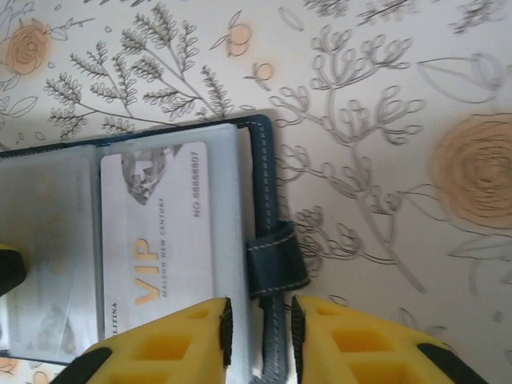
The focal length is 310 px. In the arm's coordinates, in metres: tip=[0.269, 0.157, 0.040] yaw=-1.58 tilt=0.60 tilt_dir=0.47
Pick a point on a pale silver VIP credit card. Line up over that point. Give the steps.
Pale silver VIP credit card: at (155, 196)
Spot straight below the gripper: (277, 295)
Error right in the picture ≈ -0.048 m
Error up in the picture ≈ 0.037 m
Picture right, in the arm's axes = (cos(yaw), sin(yaw)) = (cos(-1.58), sin(-1.58)) = (-0.009, -1.000)
Picture up, in the arm's axes = (-sin(yaw), cos(yaw)) = (1.000, -0.009)
Move = error right × picture right + error up × picture up = -0.048 × (-0.009, -1.000) + 0.037 × (1.000, -0.009) = (0.037, 0.048) m
Target = tip + move = (0.269, 0.157) + (0.037, 0.048) = (0.306, 0.205) m
Distance to move = √(0.037² + 0.048²) = 0.061 m
Lined up already (within 0.02 m)? 0.061 ≥ 0.02, so no
